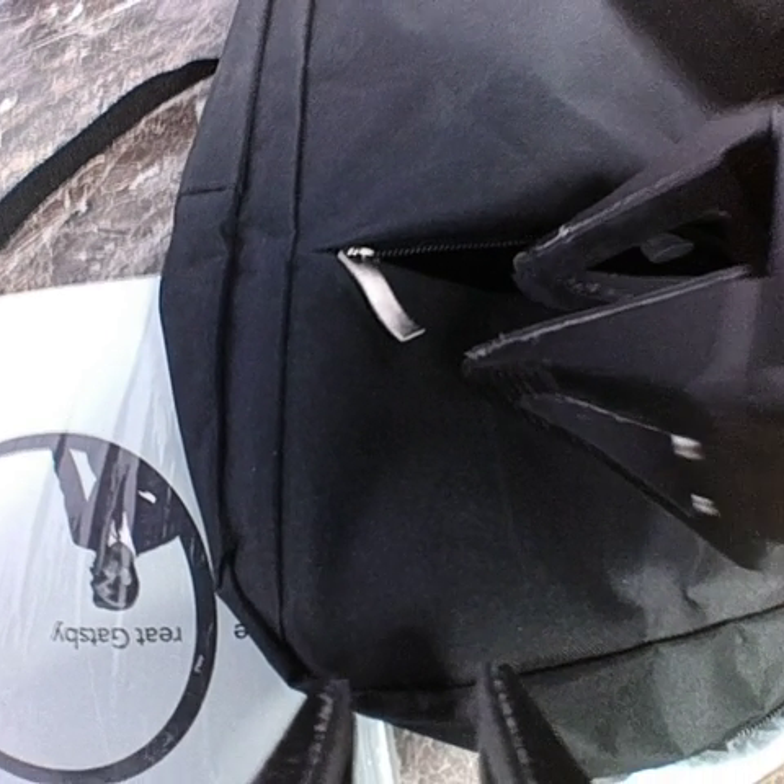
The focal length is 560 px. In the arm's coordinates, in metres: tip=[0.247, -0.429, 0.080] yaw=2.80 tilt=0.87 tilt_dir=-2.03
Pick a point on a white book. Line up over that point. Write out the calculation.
White book: at (43, 539)
Where the gripper would land: (406, 685)
Offset right in the image ≈ -0.101 m
Offset up in the image ≈ 0.031 m
Image right, in the arm's axes = (cos(yaw), sin(yaw)) = (cos(2.80), sin(2.80)) = (-0.942, 0.335)
Image up, in the arm's axes = (-sin(yaw), cos(yaw)) = (-0.335, -0.942)
Move = offset right * image right + offset up * image up = -0.101 * (-0.942, 0.335) + 0.031 * (-0.335, -0.942) = (0.085, -0.063) m
Goal = tip + move = (0.247, -0.429) + (0.085, -0.063) = (0.332, -0.492) m
Distance to move = sqrt(0.085^2 + (-0.063)^2) = 0.106 m
Lined up to begin with (within 0.02 m)? 0.106 >= 0.02, so no
